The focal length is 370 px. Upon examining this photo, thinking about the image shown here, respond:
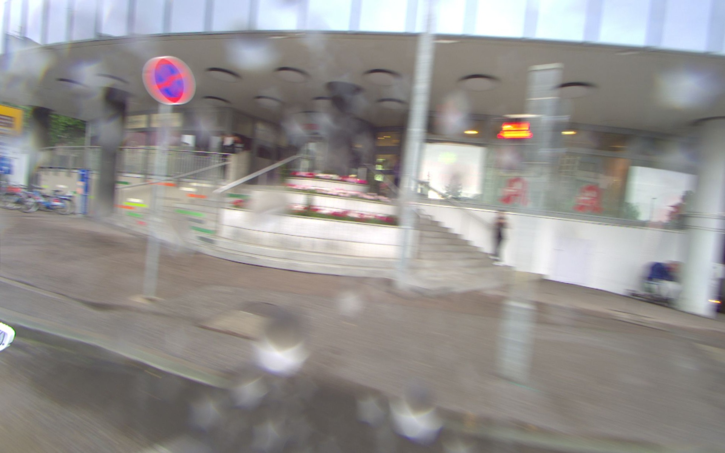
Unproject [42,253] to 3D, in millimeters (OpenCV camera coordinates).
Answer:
(-6150, 314, 7129)

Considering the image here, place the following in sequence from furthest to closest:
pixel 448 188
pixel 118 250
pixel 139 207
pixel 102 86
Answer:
pixel 139 207 → pixel 448 188 → pixel 118 250 → pixel 102 86

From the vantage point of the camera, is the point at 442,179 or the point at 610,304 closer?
the point at 610,304

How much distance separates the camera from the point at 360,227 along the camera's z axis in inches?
334

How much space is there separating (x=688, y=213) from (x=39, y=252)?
54.0 feet

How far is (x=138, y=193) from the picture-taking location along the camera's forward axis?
14356 mm

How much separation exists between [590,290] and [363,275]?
8.31 meters

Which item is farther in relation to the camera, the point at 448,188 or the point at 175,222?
the point at 448,188

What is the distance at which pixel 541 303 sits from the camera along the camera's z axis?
8340mm

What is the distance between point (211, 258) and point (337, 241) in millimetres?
2836

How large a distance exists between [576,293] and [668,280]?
13.3 feet

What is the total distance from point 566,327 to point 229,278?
6126 mm

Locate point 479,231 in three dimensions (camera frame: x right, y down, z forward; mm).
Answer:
(3964, -171, 12763)

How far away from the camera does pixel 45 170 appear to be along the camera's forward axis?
18631 mm

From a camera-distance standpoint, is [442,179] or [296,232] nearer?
[296,232]

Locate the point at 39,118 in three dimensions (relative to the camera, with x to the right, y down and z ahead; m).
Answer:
(-16.99, -5.96, 19.52)

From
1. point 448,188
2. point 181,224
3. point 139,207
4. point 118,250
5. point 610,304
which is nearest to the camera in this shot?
point 118,250

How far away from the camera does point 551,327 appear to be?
642cm

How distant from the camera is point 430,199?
12938 mm

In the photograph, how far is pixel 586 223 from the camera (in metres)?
12.6

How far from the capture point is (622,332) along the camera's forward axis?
680 cm

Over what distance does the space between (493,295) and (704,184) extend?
764 cm

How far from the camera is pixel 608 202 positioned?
41.1 ft
